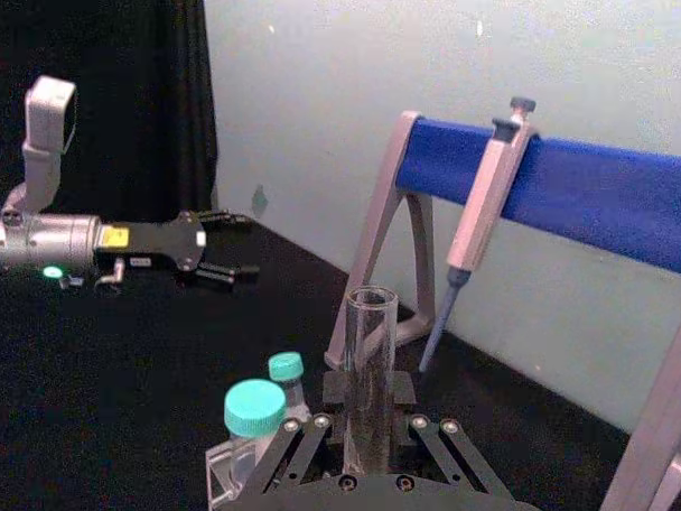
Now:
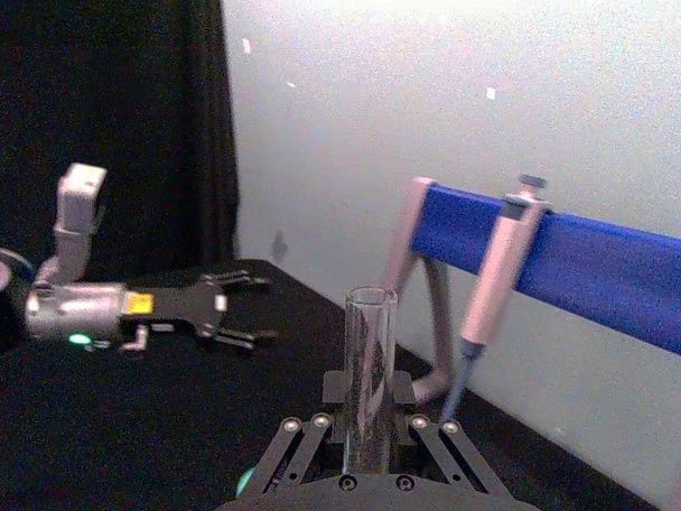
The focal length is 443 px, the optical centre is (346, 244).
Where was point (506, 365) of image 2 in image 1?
[488, 307]
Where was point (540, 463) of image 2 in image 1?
[518, 396]
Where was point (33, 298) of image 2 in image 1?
[0, 226]
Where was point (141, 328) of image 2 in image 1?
[118, 262]
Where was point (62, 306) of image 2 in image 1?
[33, 237]
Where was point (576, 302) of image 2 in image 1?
[562, 224]
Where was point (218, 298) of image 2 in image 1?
[199, 234]
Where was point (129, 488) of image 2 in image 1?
[109, 421]
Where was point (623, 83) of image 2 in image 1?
[615, 10]
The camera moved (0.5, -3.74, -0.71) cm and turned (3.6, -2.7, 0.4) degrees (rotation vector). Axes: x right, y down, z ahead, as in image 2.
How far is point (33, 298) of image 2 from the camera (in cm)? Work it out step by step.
In image 1: (0, 226)
Lens distortion: small
Corrected for the turn = (0, 226) rotated by (-3.6, 2.7, -0.4) degrees = (33, 256)
Parallax in y = 256 - 298 = -42 px
Pixels from centre = 256 - 244 = 12 px
Depth = (focal length * move down - pixels from centre * move ahead) / parallax = (443 * (-3.74) - 12 * (-0.71)) / (-42) = (-1656.82 - (-8.52)) / (-42) = -1648.3 / (-42) = 39.2 cm
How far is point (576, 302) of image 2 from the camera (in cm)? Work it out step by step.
In image 1: (562, 224)
Lens distortion: small
Corrected for the turn = (562, 224) rotated by (-3.6, 2.7, -0.4) degrees = (588, 250)
Parallax in y = 250 - 302 = -52 px
Pixels from centre = 250 - 244 = 6 px
Depth = (focal length * move down - pixels from centre * move ahead) / parallax = (443 * (-3.74) - 6 * (-0.71)) / (-52) = (-1656.82 - (-4.26)) / (-52) = -1652.56 / (-52) = 31.8 cm
